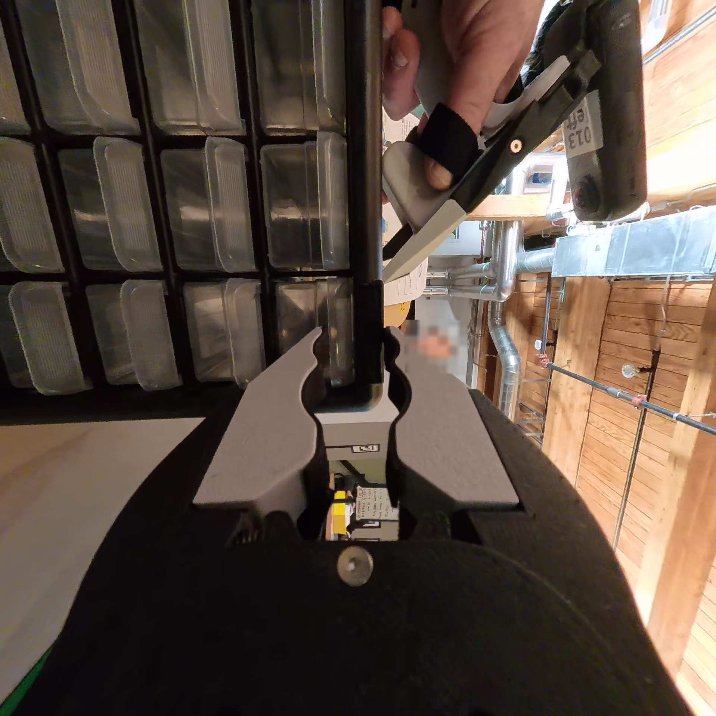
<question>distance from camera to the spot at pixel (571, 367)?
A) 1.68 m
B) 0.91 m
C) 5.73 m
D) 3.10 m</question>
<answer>D</answer>
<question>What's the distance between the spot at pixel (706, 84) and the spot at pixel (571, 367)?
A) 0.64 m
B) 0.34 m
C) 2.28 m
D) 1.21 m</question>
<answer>C</answer>
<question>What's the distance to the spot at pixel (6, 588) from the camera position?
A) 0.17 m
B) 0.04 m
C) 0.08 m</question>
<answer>A</answer>
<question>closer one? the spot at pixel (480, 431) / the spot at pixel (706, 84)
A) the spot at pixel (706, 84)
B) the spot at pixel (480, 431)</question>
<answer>B</answer>
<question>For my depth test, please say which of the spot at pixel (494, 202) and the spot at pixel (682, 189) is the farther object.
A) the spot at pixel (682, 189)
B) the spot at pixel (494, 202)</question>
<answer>B</answer>
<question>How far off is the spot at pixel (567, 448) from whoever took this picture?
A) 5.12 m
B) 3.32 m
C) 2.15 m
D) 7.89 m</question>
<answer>B</answer>
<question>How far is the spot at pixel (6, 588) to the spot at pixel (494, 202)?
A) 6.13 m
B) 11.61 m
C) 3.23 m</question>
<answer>C</answer>
